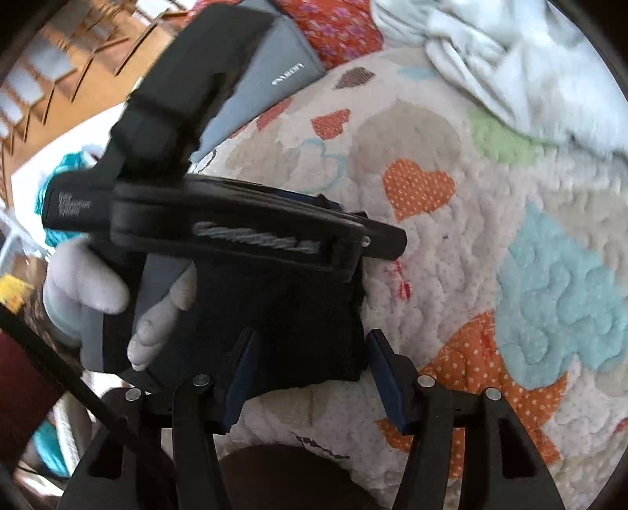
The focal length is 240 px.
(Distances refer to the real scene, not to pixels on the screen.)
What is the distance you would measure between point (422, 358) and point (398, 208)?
0.323 ft

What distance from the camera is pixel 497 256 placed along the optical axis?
9.9 cm

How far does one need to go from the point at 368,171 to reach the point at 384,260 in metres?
0.092

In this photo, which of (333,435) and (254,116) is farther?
(254,116)

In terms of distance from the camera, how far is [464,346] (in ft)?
0.298

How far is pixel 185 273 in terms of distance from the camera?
4.12 inches

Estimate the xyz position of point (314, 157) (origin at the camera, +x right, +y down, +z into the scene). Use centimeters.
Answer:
(0.4, -12.1, 24.2)

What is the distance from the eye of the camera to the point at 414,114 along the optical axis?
18.7 centimetres

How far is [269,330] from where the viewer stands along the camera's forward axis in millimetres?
155

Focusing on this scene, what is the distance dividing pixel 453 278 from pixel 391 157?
12.2 centimetres

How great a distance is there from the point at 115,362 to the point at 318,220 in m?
0.145

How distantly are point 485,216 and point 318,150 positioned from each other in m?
0.192

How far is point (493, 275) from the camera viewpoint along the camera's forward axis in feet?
0.316

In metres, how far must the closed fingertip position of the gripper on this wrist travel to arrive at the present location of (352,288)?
0.036

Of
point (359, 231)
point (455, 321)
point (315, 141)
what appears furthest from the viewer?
point (315, 141)

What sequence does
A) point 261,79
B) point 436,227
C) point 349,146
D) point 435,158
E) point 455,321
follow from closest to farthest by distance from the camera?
point 455,321
point 436,227
point 435,158
point 349,146
point 261,79

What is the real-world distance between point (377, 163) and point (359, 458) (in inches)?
8.46

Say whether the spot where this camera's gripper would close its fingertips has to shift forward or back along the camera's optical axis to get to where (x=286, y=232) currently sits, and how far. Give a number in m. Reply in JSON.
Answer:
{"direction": "back", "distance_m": 0.059}

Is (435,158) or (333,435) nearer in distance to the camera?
(333,435)

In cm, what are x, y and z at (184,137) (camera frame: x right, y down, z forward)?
(-3.9, -4.1, 5.9)

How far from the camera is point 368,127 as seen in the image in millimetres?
217

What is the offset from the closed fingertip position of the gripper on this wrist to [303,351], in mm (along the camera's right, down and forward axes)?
(-5, 12, 9)

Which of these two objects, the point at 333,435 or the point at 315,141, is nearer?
the point at 333,435

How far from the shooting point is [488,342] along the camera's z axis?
8.5 cm

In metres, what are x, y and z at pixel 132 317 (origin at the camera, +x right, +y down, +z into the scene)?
(-0.093, 0.025, 0.100)

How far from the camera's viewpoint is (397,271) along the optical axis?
0.435 ft

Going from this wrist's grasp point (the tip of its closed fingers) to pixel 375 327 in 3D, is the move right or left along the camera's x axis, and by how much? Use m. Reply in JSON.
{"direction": "right", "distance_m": 0.034}
